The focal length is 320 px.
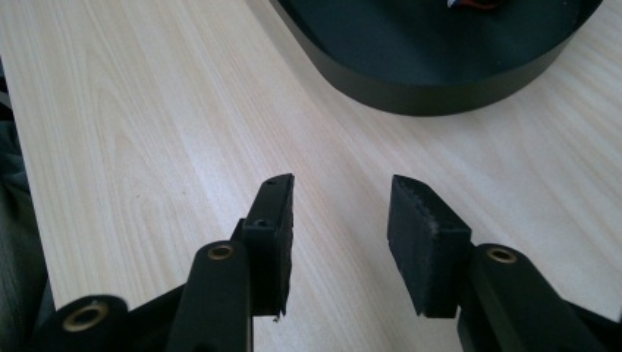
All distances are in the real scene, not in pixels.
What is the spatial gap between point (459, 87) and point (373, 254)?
0.086 meters

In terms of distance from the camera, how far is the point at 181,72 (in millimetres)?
209

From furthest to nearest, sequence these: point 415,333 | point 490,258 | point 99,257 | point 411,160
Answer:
point 99,257, point 411,160, point 415,333, point 490,258

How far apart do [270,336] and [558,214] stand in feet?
0.468

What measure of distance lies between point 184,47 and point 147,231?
123 mm

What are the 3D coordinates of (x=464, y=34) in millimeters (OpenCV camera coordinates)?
(83, -77, 172)

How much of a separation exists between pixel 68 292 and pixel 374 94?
20.2 cm

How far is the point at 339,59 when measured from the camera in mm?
185

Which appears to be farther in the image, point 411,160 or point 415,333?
point 411,160

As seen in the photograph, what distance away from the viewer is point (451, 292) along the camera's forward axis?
72 millimetres

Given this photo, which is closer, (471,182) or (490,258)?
(490,258)

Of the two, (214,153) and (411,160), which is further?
(214,153)

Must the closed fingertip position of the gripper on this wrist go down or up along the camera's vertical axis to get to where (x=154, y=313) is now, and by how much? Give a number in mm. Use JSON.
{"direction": "down", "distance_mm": 21}

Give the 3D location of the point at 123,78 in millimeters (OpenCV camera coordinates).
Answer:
(-128, -67, 218)

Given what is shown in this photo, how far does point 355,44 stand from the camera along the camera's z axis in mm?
185

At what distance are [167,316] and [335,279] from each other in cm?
10.0

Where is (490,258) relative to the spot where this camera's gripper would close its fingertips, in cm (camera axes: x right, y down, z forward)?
(2.8, 1.1, -4.7)

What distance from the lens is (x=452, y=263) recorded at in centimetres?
7.0

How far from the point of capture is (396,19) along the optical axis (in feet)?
0.602

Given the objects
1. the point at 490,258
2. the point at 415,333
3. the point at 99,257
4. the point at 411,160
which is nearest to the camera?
the point at 490,258

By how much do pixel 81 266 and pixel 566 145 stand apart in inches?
10.39

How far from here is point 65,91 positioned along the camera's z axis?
0.744 feet

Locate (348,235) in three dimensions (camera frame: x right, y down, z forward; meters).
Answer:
(0.019, 0.029, 0.157)

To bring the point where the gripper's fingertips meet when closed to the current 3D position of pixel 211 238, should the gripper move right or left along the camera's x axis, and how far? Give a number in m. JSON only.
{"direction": "left", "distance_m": 0.062}

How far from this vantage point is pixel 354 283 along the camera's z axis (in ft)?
0.493

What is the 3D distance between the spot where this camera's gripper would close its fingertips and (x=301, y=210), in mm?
56

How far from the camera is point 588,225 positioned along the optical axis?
138mm
